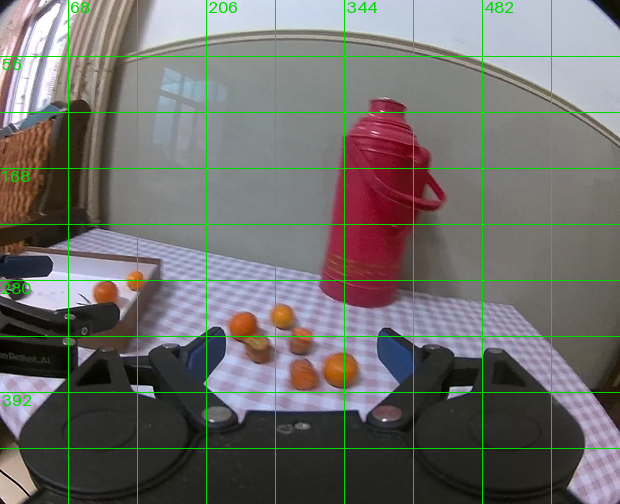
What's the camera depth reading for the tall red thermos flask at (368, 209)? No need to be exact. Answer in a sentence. From where the picture was taken, the tall red thermos flask at (368, 209) is about 0.46m away.
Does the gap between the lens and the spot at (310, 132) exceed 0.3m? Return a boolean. True
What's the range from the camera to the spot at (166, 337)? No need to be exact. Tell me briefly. The spot at (166, 337) is at a depth of 0.33m.
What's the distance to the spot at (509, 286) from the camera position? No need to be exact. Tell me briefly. The spot at (509, 286) appears at a camera distance of 0.58m.
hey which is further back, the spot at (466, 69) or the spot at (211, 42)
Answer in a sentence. Checking the spot at (466, 69) against the spot at (211, 42), the farther from the camera turns out to be the spot at (211, 42).
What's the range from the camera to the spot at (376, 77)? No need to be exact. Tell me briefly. The camera depth at the spot at (376, 77) is 0.53m.
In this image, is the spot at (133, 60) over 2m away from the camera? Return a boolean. False
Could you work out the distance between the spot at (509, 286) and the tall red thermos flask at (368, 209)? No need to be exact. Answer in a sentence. In the real scene, the spot at (509, 286) and the tall red thermos flask at (368, 209) are separated by 0.44m, point to point.
